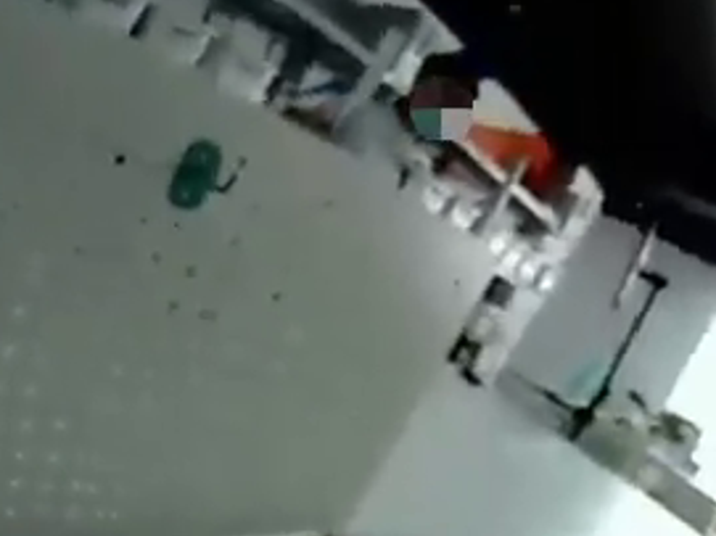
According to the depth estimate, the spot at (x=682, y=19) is 244 centimetres from the camera.
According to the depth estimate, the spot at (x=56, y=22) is 24 centimetres from the camera.
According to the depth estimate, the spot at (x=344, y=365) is 49 centimetres from the camera.
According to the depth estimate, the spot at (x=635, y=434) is 318 centimetres from the camera.
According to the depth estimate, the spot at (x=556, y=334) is 521 centimetres from the camera.
